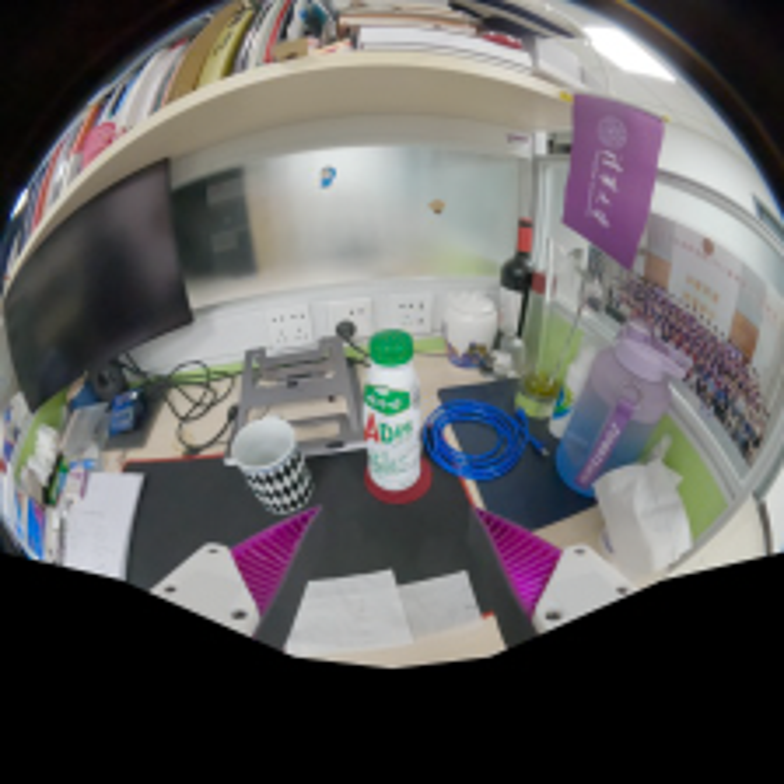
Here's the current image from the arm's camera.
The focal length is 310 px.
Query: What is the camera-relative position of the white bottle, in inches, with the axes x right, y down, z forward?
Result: (0.0, 0.9, 11.3)
